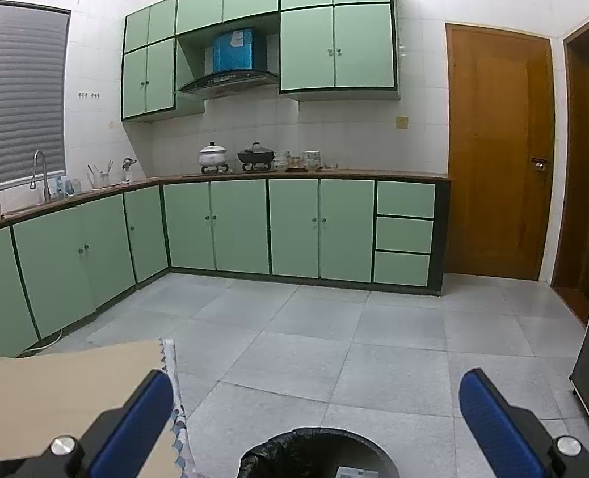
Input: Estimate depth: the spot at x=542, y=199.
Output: Depth: 2.15m.
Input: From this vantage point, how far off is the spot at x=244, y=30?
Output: Around 2.31m.
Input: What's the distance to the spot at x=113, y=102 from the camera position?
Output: Looks like 2.55m.
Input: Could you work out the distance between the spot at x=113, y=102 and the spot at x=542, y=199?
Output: Around 3.56m.
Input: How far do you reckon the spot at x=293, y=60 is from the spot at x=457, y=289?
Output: It comes to 1.92m.
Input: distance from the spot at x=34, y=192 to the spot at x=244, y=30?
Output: Just about 1.90m.
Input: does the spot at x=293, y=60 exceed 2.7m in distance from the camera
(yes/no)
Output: No.
